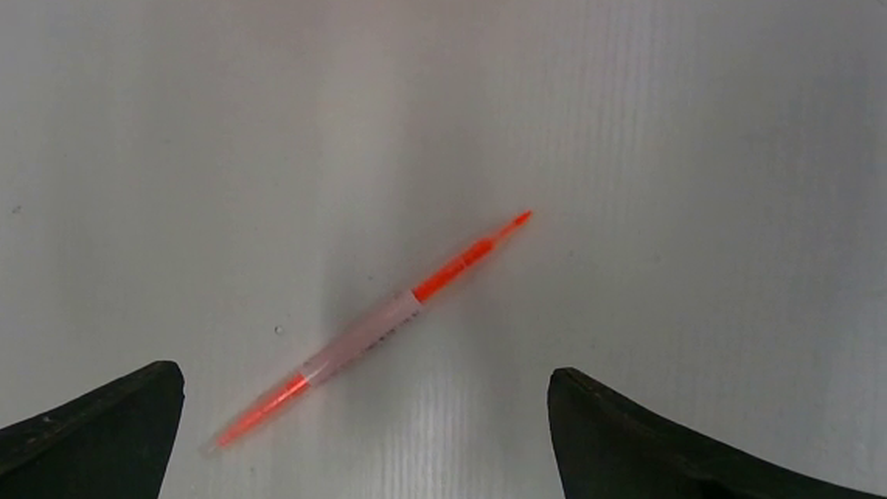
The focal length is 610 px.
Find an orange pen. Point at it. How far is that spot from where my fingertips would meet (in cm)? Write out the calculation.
Where the fingertips would meet: pixel (361, 378), depth ≈ 14.9 cm
Orange pen: pixel (406, 307), depth ≈ 20.5 cm
Ahead = object depth - fingertip depth = 20.5 - 14.9 = 5.6 cm
Right of the fingertips ≈ 1.3 cm
Down from the fingertips ≈ -1.8 cm
Total distance = sqrt(ahead^2 + right^2 + down^2) = sqrt(5.6^2 + 1.3^2 + (-1.8)^2) = 6.0 cm
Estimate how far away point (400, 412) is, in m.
0.207
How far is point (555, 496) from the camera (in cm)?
19.3
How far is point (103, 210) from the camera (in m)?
0.239
